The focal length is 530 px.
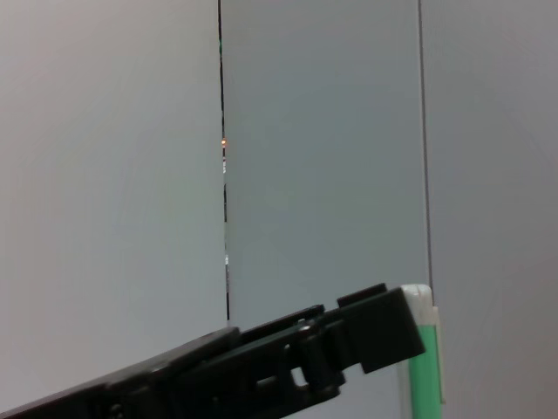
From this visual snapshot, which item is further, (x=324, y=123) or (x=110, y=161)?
(x=110, y=161)

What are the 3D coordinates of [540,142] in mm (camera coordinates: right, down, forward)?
(194, -52, 404)

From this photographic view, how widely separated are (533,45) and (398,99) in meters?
0.14

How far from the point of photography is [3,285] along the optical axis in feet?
2.19

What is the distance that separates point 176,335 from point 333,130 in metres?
0.39

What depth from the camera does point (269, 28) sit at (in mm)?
712

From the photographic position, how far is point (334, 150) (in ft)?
1.98

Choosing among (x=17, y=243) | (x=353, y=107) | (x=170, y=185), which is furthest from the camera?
(x=170, y=185)

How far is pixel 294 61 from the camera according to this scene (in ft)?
2.19

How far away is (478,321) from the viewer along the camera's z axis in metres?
0.45

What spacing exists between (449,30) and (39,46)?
20.52 inches

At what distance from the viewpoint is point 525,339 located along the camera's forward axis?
0.41 m

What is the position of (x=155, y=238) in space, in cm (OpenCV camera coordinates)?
(-18.8, 4.1, 77.1)

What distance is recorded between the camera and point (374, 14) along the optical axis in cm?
54.8

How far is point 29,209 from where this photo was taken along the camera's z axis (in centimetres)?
68.5

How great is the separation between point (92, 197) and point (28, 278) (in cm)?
13.1

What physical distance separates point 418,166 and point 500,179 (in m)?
0.09

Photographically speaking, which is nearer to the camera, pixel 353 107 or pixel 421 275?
pixel 421 275

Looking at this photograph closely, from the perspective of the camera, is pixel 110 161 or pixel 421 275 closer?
pixel 421 275

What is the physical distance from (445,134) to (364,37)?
15.5cm

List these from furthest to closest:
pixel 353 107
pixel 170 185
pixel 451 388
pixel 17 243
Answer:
pixel 170 185
pixel 17 243
pixel 353 107
pixel 451 388

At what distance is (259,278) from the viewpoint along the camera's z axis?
2.440 ft

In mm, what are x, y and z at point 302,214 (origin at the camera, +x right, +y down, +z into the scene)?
(21, 4, 656)
